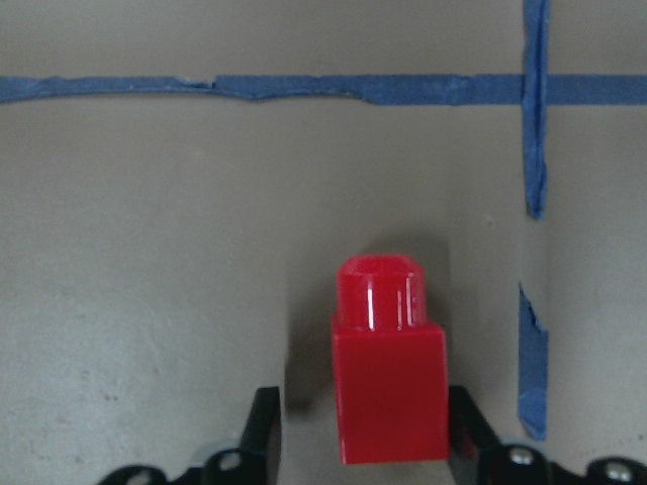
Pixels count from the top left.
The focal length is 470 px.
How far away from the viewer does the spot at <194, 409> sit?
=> 0.161 meters.
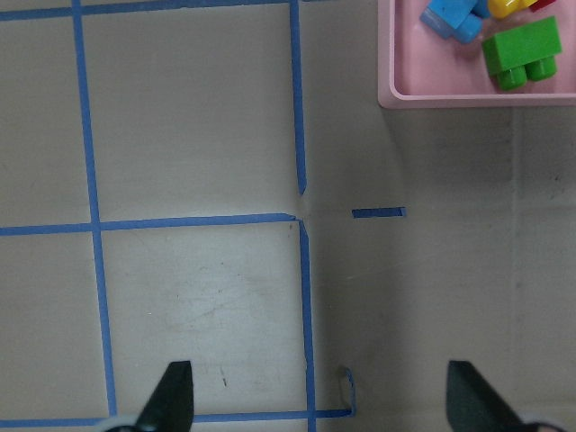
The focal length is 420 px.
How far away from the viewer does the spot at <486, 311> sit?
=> 0.495 meters.
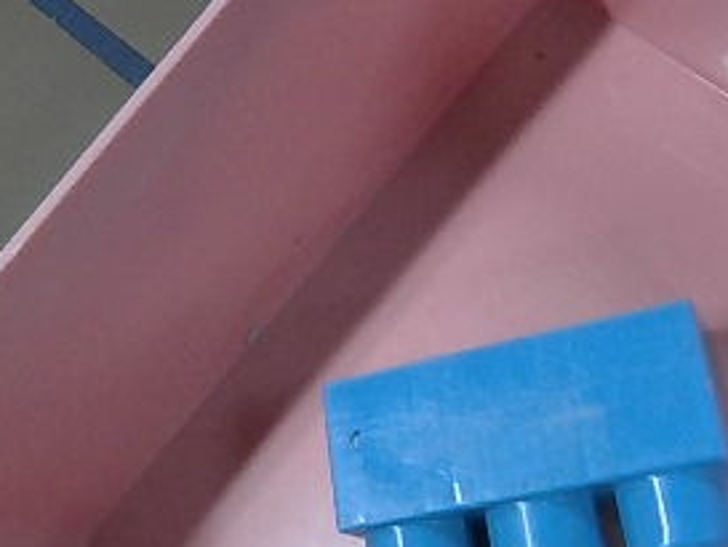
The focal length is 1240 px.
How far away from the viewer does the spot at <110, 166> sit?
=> 0.285 meters.
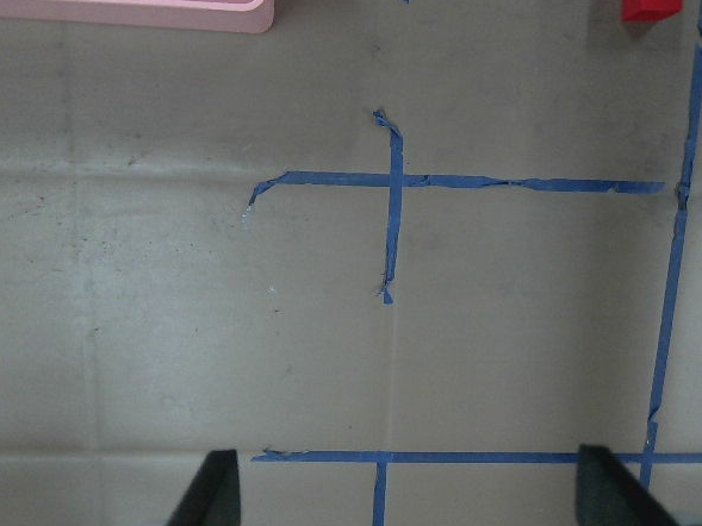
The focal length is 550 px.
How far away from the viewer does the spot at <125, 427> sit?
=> 0.470 meters.
